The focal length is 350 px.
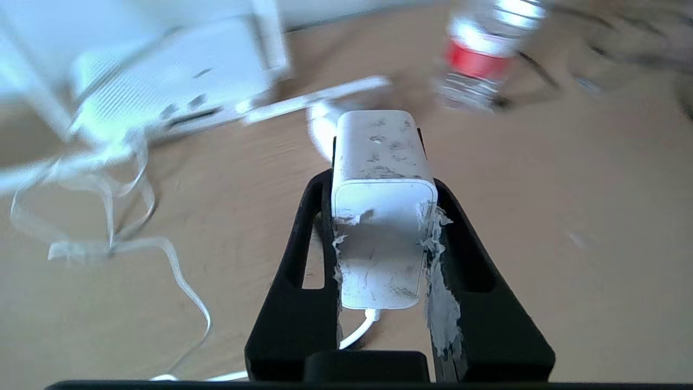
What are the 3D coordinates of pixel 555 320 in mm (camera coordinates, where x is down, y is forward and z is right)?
(115, 332, 199)

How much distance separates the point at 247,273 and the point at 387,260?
0.274m

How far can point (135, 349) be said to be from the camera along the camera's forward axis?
1.069 ft

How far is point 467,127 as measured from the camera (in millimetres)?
423

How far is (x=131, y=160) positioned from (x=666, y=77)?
0.683 metres

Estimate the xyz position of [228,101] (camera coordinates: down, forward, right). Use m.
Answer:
(-0.112, 0.398, -0.135)

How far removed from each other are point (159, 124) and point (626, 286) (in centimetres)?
51.8

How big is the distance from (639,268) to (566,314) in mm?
97

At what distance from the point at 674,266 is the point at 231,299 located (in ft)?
1.466

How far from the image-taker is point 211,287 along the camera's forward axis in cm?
34.8

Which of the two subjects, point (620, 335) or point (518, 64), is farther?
point (518, 64)

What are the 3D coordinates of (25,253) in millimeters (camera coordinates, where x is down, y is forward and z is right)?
(56, 364, -337)

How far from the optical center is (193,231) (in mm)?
372

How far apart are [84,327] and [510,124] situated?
19.95 inches

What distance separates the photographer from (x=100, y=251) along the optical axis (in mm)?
364

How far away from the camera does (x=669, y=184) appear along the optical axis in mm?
392

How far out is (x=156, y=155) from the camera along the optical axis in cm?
40.9

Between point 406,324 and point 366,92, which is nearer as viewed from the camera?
point 406,324

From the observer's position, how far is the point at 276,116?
428mm

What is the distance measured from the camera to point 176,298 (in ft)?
1.131
